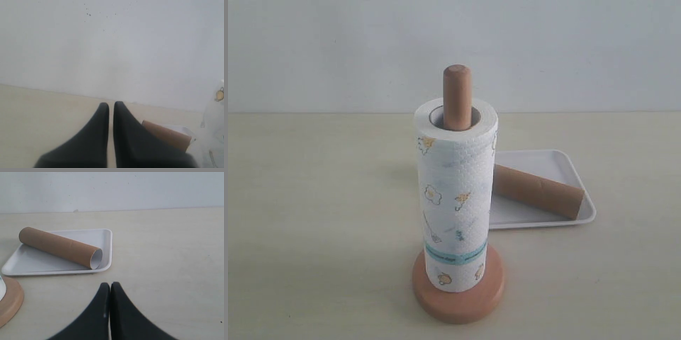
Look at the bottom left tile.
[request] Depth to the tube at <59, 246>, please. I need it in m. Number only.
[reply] 0.414
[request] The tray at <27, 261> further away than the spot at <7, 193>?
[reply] No
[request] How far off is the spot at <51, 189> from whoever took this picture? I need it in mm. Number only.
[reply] 663
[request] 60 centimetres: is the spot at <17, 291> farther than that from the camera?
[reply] No
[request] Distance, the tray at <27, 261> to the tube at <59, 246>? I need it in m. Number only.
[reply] 0.107
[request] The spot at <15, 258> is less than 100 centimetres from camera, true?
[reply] Yes
